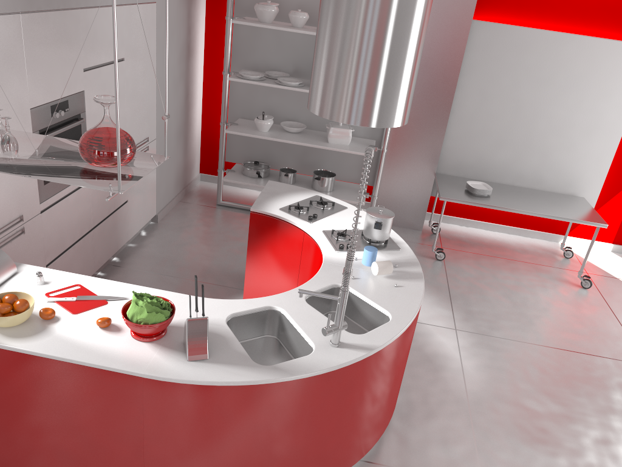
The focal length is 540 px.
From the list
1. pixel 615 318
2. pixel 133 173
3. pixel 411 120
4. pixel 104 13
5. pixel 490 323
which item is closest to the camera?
pixel 133 173

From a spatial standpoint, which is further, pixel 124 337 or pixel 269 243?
pixel 269 243

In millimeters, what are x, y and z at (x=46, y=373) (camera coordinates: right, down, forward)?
(-1109, 584, 2258)

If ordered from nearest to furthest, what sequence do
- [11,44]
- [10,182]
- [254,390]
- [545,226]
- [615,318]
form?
1. [254,390]
2. [11,44]
3. [10,182]
4. [615,318]
5. [545,226]

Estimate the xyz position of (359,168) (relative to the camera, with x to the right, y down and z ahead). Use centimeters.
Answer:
(53, -71, 586)

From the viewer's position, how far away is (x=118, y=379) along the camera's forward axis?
2214 millimetres

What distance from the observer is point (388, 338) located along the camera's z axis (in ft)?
8.57

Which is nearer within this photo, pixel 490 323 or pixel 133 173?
pixel 133 173

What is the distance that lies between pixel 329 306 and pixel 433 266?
247 cm

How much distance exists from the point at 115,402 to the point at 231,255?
107 inches

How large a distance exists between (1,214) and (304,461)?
6.92 ft

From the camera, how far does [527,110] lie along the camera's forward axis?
211 inches

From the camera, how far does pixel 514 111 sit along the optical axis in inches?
212

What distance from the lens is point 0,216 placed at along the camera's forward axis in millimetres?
2990

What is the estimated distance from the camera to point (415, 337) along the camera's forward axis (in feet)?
13.6

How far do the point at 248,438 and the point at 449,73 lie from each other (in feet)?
13.6

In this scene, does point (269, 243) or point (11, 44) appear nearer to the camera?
point (11, 44)

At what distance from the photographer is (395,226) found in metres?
6.01

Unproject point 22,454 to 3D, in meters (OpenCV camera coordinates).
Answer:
(-1.34, 1.02, 2.50)

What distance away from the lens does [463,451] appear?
3.18 m

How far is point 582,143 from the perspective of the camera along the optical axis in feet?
17.8

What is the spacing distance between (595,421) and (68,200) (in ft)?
12.5

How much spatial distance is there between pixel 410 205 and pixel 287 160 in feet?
4.70
